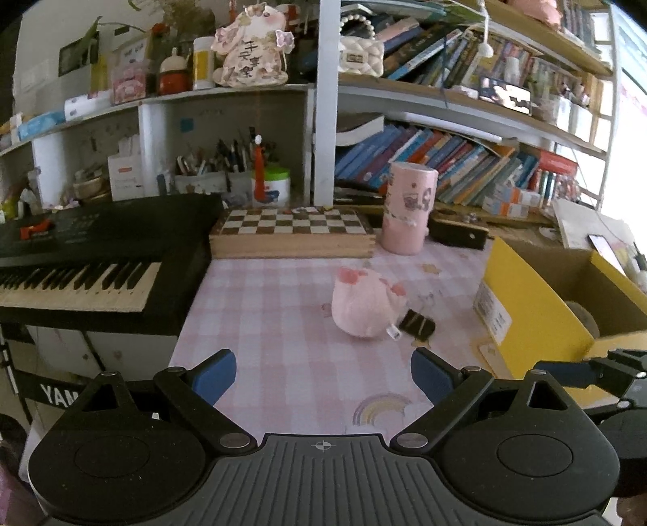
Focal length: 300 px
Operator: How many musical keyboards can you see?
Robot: I can see one musical keyboard.
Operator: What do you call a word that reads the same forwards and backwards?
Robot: A palindrome
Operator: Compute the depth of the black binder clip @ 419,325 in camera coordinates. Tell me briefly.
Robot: About 36.5 centimetres from the camera.
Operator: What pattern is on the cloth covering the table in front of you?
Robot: The cloth has a pale pink-and-white checked pattern.
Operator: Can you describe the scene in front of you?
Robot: I'm facing a table in a cluttered room, with a small pink plush toy, a tumbler and an open yellow box on it. A musical keyboard stands to the left, and shelves filled with books and assorted items are behind the table.
